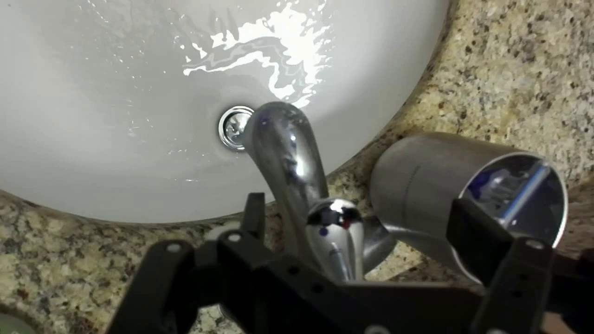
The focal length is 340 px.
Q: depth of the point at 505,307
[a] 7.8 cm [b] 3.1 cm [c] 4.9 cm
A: a
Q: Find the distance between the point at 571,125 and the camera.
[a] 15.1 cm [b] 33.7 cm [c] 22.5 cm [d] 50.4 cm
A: b
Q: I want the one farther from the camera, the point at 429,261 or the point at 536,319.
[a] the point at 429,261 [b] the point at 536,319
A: a
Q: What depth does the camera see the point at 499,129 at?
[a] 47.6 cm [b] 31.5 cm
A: b
